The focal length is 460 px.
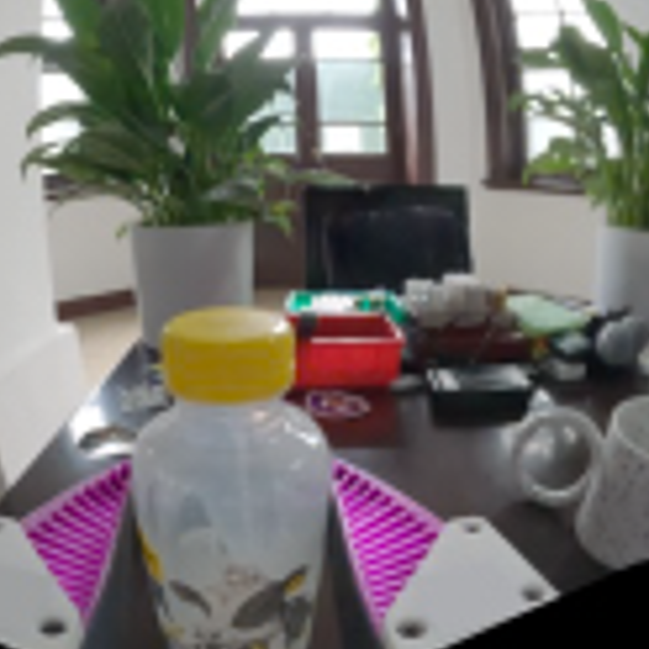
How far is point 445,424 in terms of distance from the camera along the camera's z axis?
1.524 ft

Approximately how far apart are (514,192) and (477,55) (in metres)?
1.17

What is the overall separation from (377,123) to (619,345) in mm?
3726

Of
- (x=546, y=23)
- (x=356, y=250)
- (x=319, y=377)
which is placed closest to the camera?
(x=319, y=377)

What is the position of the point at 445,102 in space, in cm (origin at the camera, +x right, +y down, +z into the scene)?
(105.8, -173.0, 334.8)

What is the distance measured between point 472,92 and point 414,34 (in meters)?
0.66

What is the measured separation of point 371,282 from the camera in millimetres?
1063

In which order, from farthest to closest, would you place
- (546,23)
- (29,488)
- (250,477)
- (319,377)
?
(546,23) → (319,377) → (29,488) → (250,477)

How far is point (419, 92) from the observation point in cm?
326.4

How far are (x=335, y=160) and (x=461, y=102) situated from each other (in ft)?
4.04

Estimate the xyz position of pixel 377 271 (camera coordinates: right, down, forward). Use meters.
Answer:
(0.123, -0.118, 1.053)

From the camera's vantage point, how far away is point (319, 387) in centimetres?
53.6

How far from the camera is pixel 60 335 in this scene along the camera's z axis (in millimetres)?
1392

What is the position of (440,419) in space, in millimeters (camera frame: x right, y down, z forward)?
(126, 101, 477)

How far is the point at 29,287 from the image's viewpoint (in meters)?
1.23

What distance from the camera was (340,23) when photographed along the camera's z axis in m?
3.45

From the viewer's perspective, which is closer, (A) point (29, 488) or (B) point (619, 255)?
(A) point (29, 488)

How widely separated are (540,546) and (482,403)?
224 mm

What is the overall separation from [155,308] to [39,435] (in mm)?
1063

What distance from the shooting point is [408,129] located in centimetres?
352.2

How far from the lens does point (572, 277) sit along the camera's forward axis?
10.900 ft

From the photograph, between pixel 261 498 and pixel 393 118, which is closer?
pixel 261 498

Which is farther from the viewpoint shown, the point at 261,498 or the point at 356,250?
the point at 356,250
